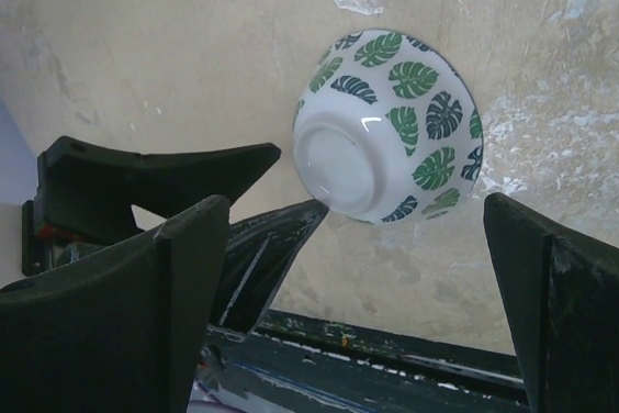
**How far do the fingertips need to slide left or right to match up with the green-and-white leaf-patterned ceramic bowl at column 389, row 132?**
right: 0.016 meters

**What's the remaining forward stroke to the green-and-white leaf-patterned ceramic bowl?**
0.057 meters

